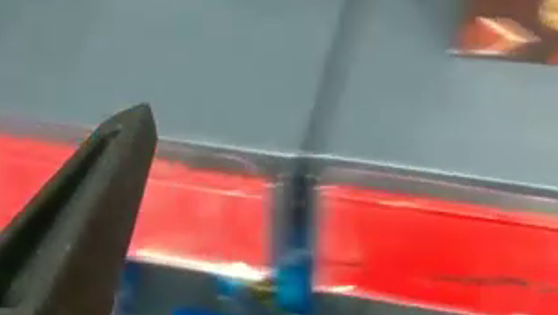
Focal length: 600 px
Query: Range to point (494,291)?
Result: about 0.21 meters
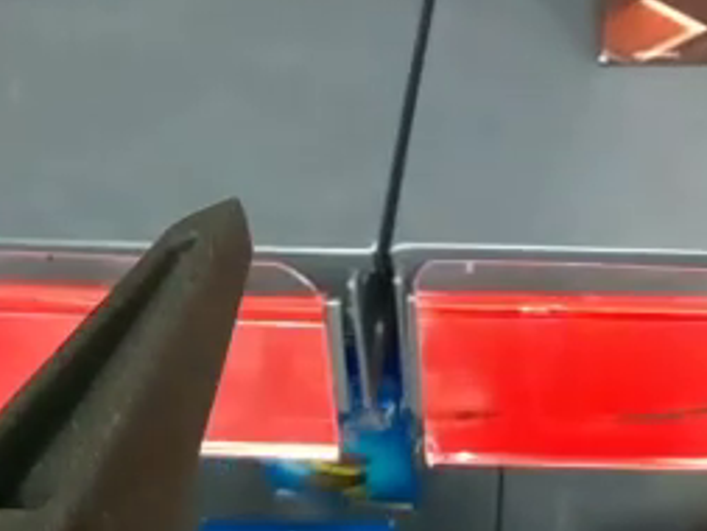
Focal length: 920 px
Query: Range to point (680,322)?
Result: about 0.18 meters
